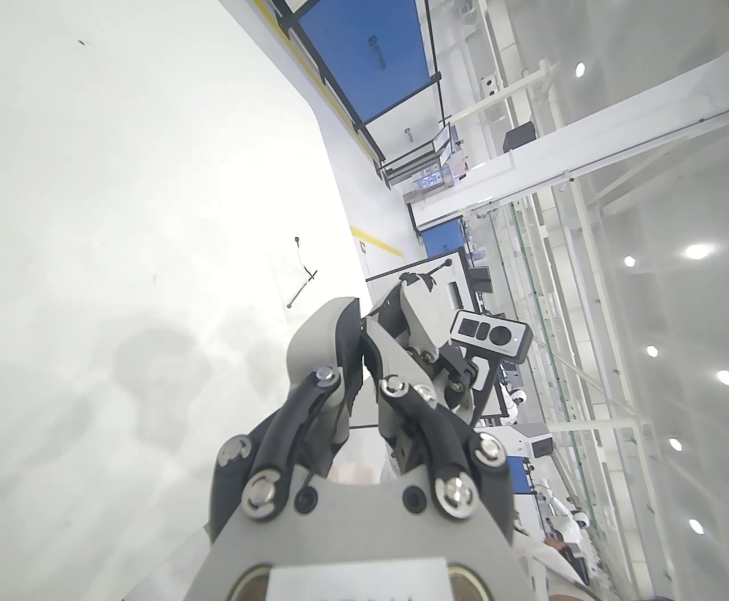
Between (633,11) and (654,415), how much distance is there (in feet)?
14.327

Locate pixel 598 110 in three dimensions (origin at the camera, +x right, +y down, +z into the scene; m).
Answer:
(2.659, -2.170, 2.792)

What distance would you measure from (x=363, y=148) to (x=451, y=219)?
158.0cm

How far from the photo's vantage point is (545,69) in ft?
8.594

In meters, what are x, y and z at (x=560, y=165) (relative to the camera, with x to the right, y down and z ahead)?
(2.011, -1.397, 2.516)

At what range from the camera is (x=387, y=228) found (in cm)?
253.3

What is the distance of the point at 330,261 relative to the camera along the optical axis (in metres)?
0.421

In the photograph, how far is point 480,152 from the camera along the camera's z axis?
3.532 m

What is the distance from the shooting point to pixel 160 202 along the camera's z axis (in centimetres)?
20.0

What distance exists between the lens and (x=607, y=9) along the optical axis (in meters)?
2.528

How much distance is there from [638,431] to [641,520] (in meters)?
1.482

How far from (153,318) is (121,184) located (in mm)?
97

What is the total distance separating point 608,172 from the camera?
3.015 metres

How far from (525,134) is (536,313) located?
247.0cm

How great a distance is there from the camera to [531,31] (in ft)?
10.486

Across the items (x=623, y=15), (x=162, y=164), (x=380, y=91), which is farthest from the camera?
(x=623, y=15)

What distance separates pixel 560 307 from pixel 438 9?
14.585ft

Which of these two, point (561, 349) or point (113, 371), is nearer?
point (113, 371)

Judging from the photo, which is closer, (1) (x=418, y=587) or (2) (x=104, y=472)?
(1) (x=418, y=587)

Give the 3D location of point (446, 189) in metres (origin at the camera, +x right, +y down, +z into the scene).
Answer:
(1.090, -1.434, 3.102)

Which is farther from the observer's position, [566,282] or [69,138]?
[566,282]

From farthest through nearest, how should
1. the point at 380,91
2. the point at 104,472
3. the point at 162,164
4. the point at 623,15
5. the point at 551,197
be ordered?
the point at 551,197 → the point at 623,15 → the point at 380,91 → the point at 162,164 → the point at 104,472

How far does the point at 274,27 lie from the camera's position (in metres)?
1.408
